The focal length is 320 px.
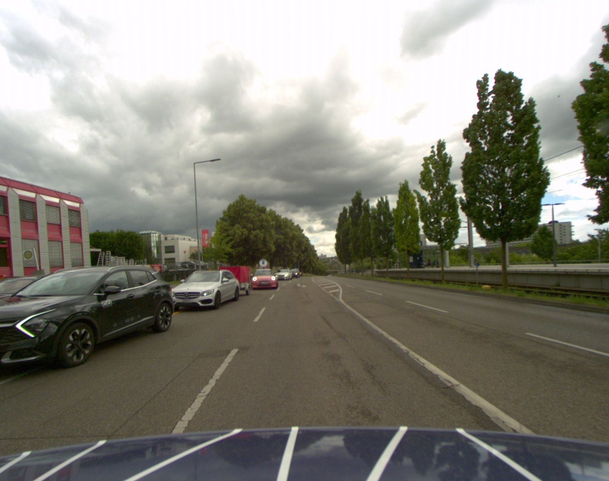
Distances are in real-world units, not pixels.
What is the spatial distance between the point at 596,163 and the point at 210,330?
37.6 feet

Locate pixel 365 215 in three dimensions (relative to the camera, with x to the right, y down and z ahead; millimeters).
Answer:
(6814, -2681, 37198)

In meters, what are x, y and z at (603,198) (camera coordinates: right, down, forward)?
(8.31, -1.15, 9.35)

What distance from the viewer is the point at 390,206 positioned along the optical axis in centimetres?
3149

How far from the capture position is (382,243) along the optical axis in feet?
106

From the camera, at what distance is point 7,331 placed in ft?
13.9

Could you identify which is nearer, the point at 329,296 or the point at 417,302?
the point at 417,302

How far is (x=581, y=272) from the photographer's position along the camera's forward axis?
1643cm

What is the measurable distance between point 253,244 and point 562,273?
1227 inches

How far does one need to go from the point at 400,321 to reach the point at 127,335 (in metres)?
6.62

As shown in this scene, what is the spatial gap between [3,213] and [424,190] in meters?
28.2

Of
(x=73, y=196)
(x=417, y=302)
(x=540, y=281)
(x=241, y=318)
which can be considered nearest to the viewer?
(x=241, y=318)

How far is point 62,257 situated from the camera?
2524 cm

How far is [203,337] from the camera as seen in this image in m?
7.44

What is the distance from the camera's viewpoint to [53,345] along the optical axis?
4.52 meters

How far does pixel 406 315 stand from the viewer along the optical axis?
9625 millimetres

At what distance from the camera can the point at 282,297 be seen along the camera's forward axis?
1681 centimetres

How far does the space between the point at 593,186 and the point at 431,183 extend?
11059mm

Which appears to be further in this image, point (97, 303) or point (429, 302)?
point (429, 302)

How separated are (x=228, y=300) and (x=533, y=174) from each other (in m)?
13.6

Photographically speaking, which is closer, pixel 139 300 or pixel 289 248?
pixel 139 300

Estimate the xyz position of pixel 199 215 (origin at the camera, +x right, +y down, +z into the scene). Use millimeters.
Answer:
(-9681, -2207, 29290)

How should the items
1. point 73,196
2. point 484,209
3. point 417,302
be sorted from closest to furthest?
point 417,302 → point 484,209 → point 73,196
